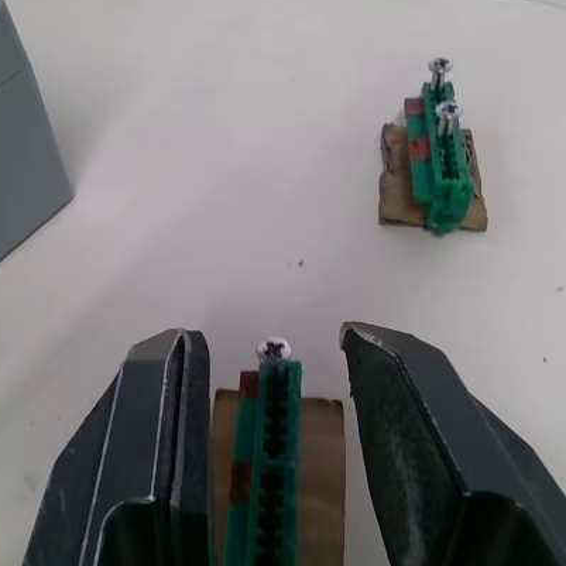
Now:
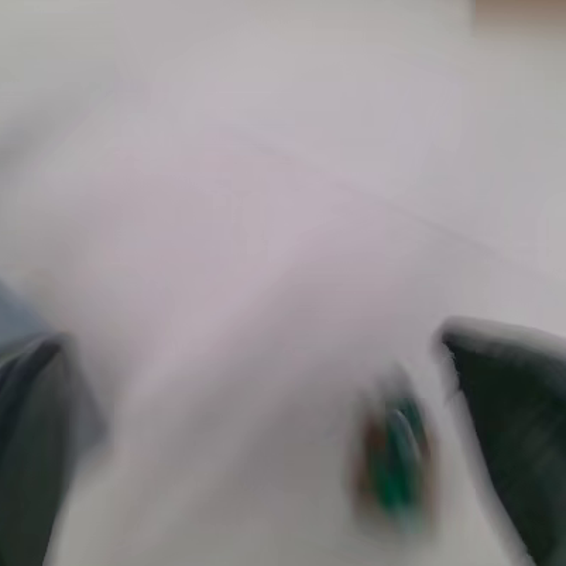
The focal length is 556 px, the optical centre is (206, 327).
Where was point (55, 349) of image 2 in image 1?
on the gripper
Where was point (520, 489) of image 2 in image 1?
on the gripper
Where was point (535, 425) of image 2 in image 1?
on the gripper
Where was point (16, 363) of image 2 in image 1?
on the gripper
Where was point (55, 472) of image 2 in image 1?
on the gripper
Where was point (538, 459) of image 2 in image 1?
on the gripper
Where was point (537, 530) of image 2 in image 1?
on the gripper
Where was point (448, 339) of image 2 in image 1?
on the gripper
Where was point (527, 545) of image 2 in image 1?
on the gripper
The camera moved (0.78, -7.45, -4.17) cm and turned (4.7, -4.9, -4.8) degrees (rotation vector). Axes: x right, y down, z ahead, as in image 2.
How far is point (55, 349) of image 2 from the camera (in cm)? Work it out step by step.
Match in image 1: it moves with the camera, so can't triangulate
Estimated depth ≈ 8.7 cm
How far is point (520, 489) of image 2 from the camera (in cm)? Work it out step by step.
Match in image 1: it moves with the camera, so can't triangulate
Estimated depth ≈ 7.6 cm
